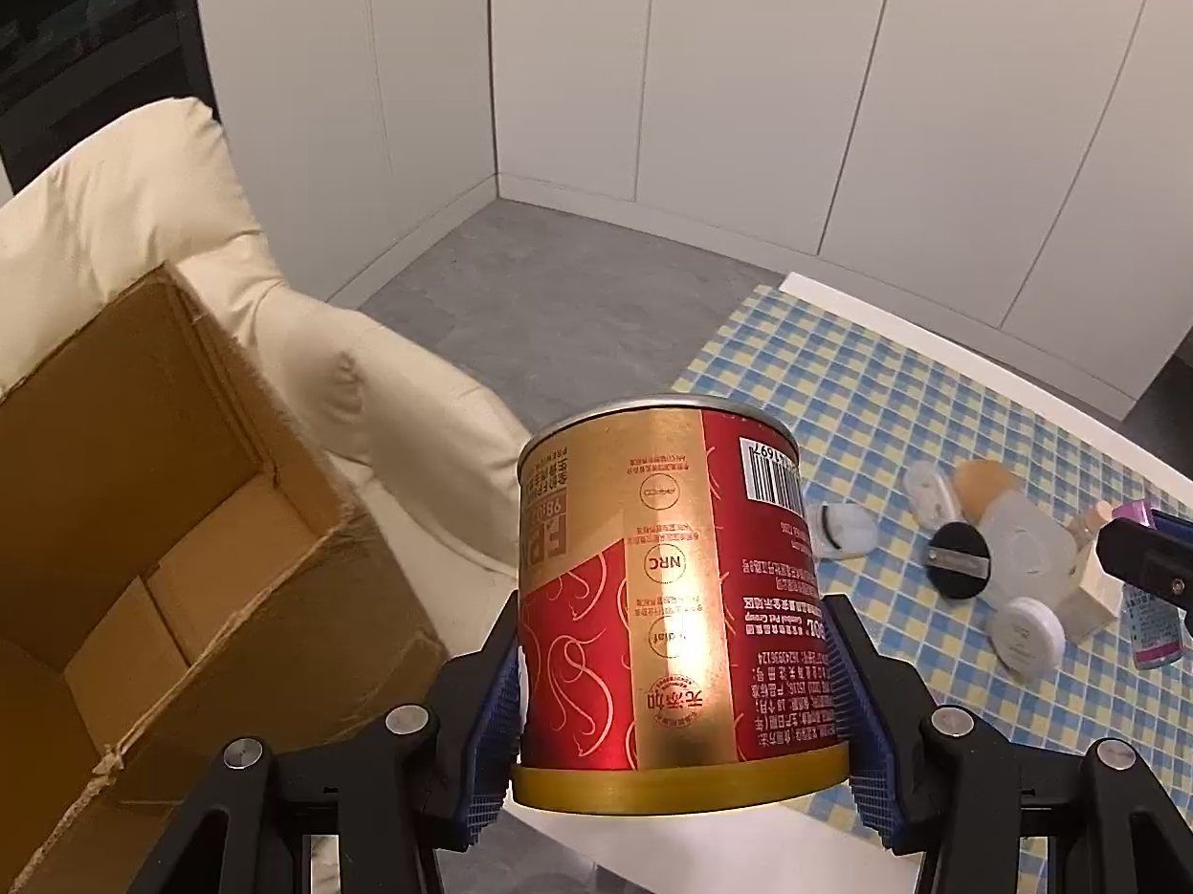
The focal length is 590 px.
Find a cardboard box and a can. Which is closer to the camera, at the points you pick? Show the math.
Cardboard box: pixel (187, 504), depth ≈ 35.0 cm
Can: pixel (671, 612), depth ≈ 8.2 cm
Comparison: 8.2 < 35.0
Closer to the camera: can
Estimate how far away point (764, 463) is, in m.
0.096
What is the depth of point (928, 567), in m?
0.378
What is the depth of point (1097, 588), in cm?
32.2
